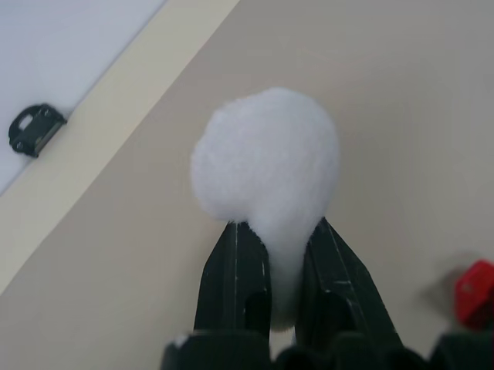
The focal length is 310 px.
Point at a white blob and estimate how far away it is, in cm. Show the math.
Location: (265, 165)
Opposite edges: (192, 183), (319, 220)
Apparent span = √((319 - 192)² + (220 - 183)²) = 132 px
Actual span ≈ 3.2 cm
Depth = focal length · actual span / apparent span = 310 · 3.2 / 132 = 7.5 cm
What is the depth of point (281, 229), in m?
0.068
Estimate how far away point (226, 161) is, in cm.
7.2
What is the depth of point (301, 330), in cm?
6.8
